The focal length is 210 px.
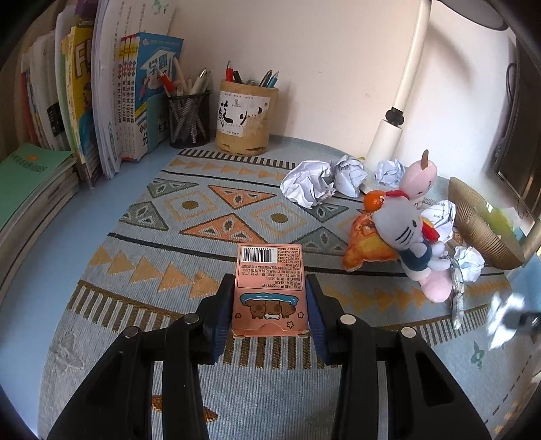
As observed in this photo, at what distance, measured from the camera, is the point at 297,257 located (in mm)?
111

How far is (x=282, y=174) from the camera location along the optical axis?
0.972ft

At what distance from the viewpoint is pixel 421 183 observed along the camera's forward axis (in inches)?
6.22

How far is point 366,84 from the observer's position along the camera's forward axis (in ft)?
0.964

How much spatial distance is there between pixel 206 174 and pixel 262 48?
0.256m

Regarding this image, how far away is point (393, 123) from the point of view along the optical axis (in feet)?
0.917

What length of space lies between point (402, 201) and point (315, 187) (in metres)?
0.098

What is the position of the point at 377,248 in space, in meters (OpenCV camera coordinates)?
(0.093, 0.018, 0.159)

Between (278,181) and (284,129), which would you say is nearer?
(278,181)

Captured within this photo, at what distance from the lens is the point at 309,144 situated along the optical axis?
0.392m

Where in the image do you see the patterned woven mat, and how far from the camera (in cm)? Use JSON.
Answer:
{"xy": [210, 217], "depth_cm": 20.6}

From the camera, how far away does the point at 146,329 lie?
11.3 centimetres

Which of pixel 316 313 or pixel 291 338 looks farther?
pixel 291 338

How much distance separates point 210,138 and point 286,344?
1.186 ft

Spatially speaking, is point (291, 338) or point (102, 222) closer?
point (291, 338)

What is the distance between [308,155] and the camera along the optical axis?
368 millimetres

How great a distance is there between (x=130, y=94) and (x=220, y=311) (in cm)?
30.0

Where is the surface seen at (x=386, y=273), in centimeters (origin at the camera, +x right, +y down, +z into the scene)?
(12.2, 4.8, 18.5)

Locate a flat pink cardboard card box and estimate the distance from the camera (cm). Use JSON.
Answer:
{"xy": [271, 288], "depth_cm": 9.9}
